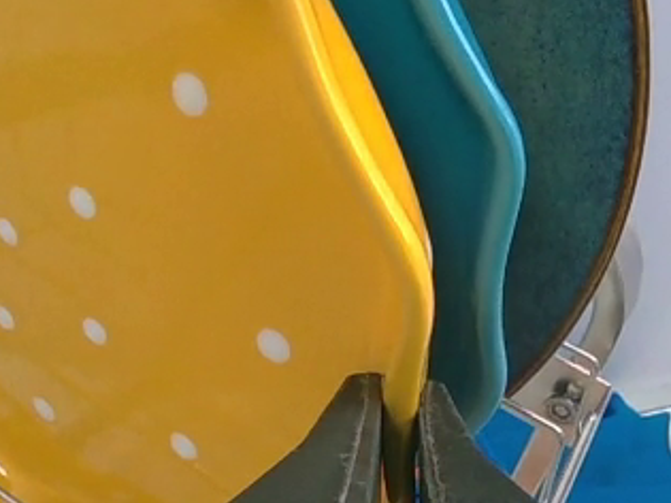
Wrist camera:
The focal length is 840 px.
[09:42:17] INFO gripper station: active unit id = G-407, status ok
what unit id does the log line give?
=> the unit id in the log is G-407.
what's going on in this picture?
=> a dark gripper is at the rim of a yellow dish with white dots, with teal and dark blue-green dishes standing behind it next to some metal hardware.
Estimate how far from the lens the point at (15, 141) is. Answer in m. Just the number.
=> 0.171
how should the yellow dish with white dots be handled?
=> grip the rim gently, don't drop it
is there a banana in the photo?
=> no, there isn't
